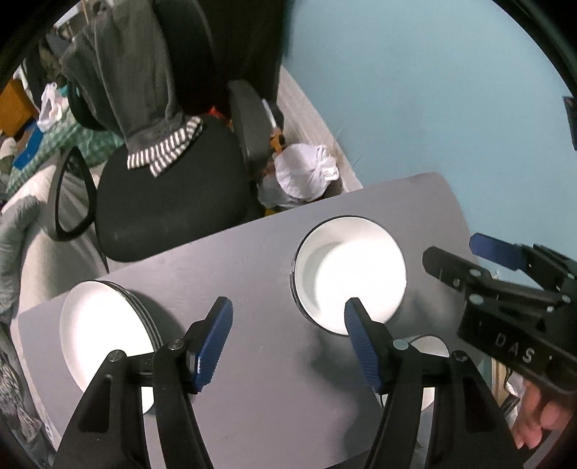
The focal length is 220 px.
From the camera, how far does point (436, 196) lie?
12.31 inches

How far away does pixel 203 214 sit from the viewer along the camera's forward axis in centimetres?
49.4

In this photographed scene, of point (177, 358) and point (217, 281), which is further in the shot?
point (217, 281)

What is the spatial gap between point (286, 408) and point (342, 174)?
0.67 meters

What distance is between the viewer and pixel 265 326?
24.3 centimetres

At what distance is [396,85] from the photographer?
0.33m

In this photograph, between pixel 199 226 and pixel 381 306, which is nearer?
pixel 381 306

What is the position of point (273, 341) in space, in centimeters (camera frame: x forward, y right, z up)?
(23.9, -1.7, -11.3)

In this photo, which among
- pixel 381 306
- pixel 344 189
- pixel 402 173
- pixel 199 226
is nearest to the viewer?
pixel 381 306

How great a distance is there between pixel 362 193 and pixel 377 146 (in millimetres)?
279

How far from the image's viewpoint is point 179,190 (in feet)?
1.64

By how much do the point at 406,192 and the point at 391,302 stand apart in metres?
0.19

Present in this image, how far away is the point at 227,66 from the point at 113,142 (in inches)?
32.51

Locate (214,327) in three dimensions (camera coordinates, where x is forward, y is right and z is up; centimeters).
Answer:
(8.9, -3.2, -3.6)

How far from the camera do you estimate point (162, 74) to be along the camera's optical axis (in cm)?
37.6

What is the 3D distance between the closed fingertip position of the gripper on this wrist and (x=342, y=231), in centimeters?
11.9

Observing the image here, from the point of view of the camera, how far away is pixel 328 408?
0.23 m

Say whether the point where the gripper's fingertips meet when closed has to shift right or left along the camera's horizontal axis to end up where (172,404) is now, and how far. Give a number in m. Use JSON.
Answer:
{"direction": "left", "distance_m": 0.033}

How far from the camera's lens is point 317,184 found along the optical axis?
675 millimetres

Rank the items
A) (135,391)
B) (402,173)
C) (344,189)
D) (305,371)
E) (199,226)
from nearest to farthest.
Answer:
(135,391)
(305,371)
(402,173)
(199,226)
(344,189)

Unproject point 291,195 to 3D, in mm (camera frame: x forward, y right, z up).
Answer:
(711, 13, 157)

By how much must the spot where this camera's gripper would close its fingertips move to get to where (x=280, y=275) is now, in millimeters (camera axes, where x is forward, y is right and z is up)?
(127, -8, -3)

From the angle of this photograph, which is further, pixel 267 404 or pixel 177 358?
pixel 267 404

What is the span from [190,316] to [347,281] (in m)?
0.19

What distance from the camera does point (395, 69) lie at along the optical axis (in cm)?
30.2

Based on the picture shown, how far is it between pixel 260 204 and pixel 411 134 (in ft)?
1.77

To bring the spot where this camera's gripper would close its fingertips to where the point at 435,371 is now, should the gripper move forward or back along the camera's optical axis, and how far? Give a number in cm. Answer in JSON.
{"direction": "back", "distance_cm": 7.1}
